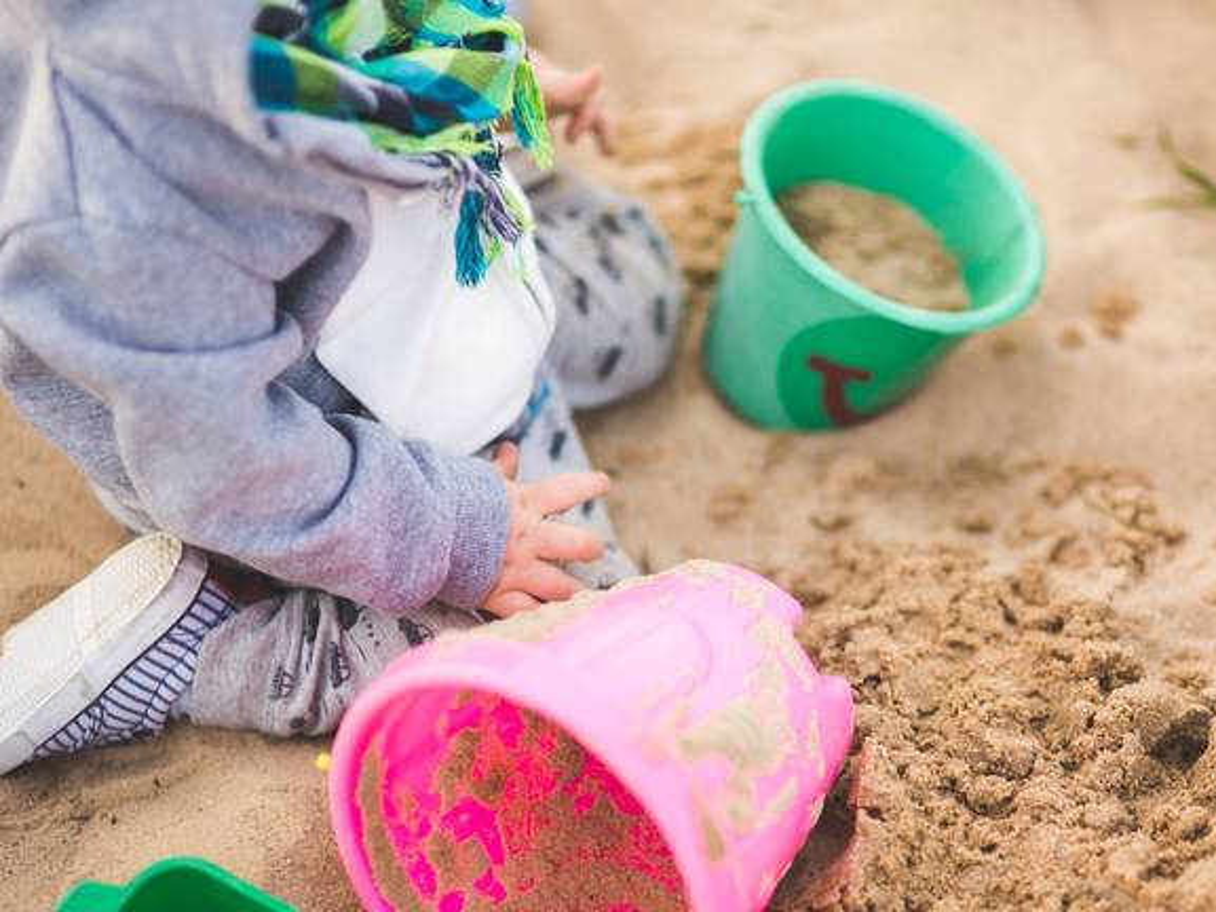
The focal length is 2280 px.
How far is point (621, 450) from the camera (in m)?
1.08
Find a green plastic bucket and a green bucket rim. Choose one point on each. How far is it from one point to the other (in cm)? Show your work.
Green plastic bucket: at (820, 309), depth ~ 101.2 cm
Green bucket rim: at (851, 286), depth ~ 99.7 cm
Offset in the image plane ~ 1.7 cm
Depth offset = 101.2 - 99.7 = 1.5 cm
Straight-line distance = sqrt(offset in the image plane**2 + depth offset**2) = sqrt(1.7**2 + 1.5**2) = 2.3 cm
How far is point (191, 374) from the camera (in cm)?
77.9
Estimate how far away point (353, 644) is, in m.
0.91
